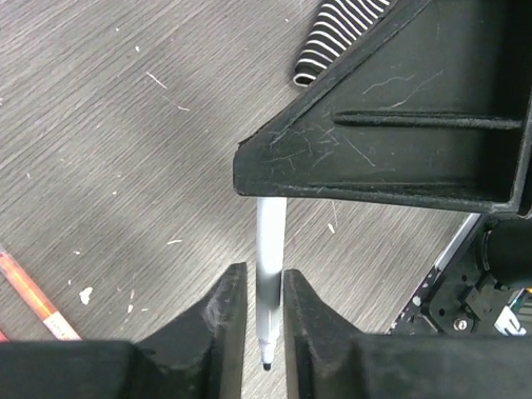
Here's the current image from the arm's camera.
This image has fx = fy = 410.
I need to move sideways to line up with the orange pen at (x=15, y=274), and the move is 15 centimetres to the left.
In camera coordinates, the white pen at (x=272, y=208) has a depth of 13 centimetres.
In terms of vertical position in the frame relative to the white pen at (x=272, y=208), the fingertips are further down.
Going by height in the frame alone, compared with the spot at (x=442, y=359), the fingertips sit higher.
